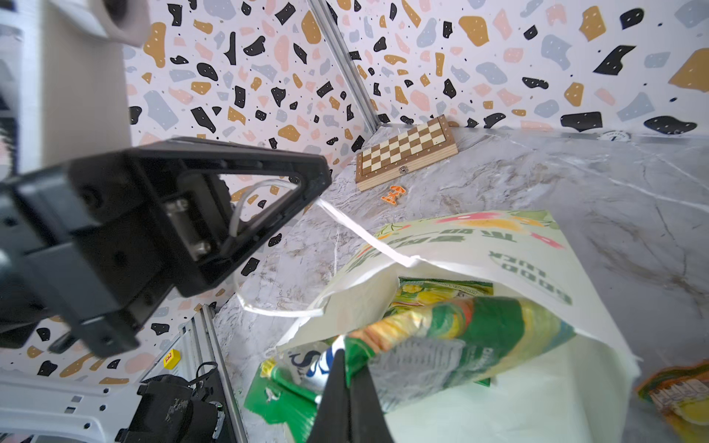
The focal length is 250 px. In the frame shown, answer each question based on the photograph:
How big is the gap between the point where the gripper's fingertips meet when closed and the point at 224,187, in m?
0.097

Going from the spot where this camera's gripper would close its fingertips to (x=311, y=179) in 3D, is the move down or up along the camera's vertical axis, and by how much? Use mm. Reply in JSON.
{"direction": "up", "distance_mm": 70}

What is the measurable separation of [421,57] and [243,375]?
0.722 metres

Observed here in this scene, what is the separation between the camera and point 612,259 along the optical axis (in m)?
0.302

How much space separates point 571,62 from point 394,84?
0.376 meters

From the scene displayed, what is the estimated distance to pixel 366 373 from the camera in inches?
3.10

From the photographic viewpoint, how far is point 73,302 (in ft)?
0.278

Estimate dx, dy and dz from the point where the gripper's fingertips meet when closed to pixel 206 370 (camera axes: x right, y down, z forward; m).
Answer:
(-0.303, 0.247, 0.433)

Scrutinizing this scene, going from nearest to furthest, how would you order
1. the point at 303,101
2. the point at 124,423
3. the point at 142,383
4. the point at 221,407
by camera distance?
1. the point at 124,423
2. the point at 142,383
3. the point at 221,407
4. the point at 303,101

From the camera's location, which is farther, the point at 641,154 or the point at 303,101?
the point at 303,101

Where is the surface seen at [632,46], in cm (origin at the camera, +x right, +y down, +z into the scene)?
(38.2, -21.8, 33.3)

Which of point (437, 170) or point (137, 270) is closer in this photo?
point (137, 270)

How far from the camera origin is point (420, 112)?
26.66 inches

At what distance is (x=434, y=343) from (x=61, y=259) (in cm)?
13.3

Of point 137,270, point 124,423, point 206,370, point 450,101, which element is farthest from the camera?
point 450,101

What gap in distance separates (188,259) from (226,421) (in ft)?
1.514

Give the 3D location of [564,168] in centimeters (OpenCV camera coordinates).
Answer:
(34.9, -7.8, 40.0)

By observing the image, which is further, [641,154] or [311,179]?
[641,154]

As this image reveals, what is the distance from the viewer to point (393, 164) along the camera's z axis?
588mm

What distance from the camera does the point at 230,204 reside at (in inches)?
5.08

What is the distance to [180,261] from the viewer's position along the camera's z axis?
112 millimetres

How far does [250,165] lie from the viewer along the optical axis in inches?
4.48

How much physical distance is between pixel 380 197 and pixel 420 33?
0.331 metres

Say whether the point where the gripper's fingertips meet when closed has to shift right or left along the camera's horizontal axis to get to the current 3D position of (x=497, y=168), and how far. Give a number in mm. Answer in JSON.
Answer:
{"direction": "right", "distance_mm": 279}

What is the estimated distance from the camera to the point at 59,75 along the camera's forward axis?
0.283ft

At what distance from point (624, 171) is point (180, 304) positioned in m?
0.930

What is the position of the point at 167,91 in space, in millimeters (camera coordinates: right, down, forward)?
(-386, -255, 525)
